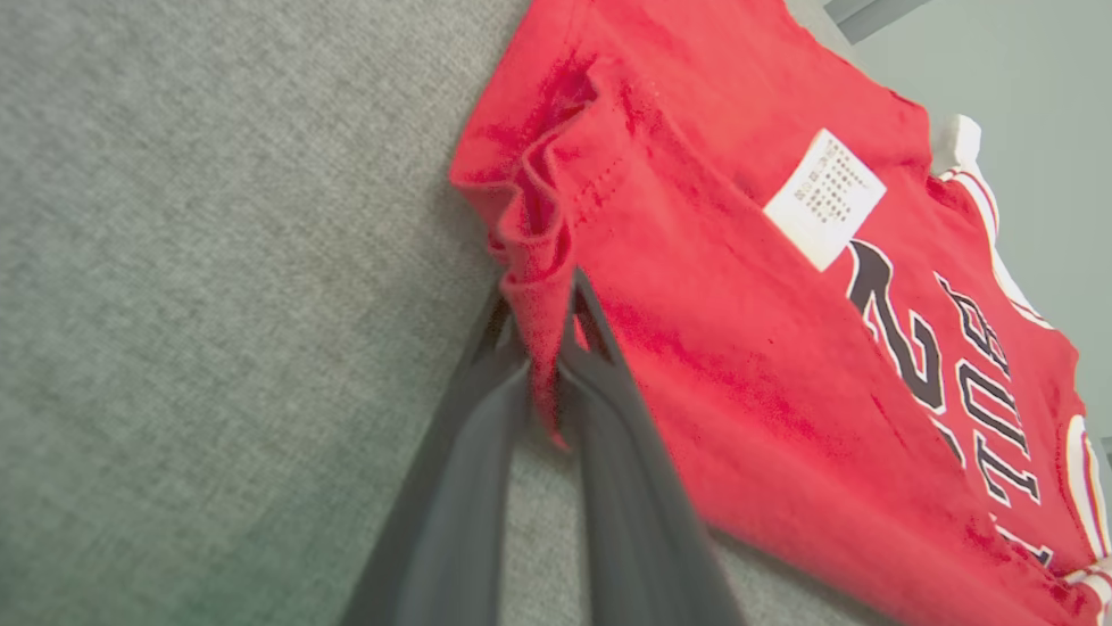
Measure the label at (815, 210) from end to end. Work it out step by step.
True size ≈ 2.9 cm
Edges: (793, 240), (856, 156)
Size in pixels = √((856 − 793)² + (240 − 156)²) = 105 px
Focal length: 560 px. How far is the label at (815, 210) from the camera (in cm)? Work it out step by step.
Depth = focal length × true size ÷ size in pixels = 560 × 2.9 ÷ 105 = 15.5 cm
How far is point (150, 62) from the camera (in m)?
0.089
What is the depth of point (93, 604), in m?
0.073
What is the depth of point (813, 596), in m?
0.146
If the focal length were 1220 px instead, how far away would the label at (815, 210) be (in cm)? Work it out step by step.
Depth = focal length × true size ÷ size in pixels = 1220 × 2.9 ÷ 105 = 33.7 cm
